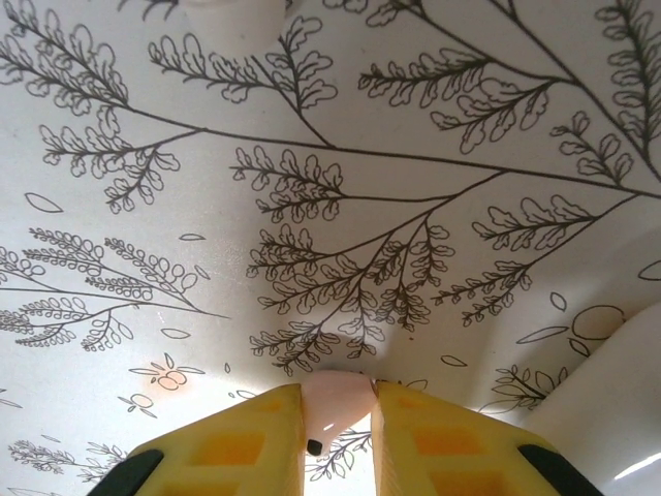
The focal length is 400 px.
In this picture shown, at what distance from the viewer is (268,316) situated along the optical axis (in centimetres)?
8.4

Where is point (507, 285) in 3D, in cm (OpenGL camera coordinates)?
(3.1, -0.7, -7.2)

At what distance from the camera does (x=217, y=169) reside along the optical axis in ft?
0.22

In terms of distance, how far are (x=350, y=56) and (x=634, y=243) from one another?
54 mm

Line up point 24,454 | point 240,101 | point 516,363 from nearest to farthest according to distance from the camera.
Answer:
point 240,101 → point 516,363 → point 24,454

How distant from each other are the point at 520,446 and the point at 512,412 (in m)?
0.03

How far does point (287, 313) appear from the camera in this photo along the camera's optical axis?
8.3cm

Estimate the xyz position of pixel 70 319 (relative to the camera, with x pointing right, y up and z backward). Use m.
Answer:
(-0.061, -0.017, -0.093)

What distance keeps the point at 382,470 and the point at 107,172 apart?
2.78 inches

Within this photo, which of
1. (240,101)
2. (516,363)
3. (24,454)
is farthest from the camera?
(24,454)

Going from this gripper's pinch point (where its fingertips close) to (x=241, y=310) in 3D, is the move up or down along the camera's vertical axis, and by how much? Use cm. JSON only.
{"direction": "up", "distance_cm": 2.3}

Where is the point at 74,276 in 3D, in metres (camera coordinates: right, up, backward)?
(-0.055, -0.006, -0.085)

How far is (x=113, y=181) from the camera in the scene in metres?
0.07

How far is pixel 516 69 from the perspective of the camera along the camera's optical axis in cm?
5.4

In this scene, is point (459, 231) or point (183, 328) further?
point (183, 328)

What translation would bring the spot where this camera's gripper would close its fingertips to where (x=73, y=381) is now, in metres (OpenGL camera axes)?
(-0.070, 0.000, -0.012)

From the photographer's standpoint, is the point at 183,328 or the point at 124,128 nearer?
the point at 124,128

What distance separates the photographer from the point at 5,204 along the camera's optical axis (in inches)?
3.05

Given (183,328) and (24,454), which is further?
(24,454)

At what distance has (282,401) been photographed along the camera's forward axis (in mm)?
81

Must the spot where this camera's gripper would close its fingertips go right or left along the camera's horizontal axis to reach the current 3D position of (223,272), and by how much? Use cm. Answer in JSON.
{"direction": "left", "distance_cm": 2.3}

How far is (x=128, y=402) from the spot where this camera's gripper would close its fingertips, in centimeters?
5.8

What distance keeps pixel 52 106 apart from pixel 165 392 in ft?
0.23

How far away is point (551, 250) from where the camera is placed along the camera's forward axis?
68 mm

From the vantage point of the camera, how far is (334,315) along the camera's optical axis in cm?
8.2

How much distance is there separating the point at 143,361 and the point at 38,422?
0.05 meters

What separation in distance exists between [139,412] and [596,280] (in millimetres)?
114
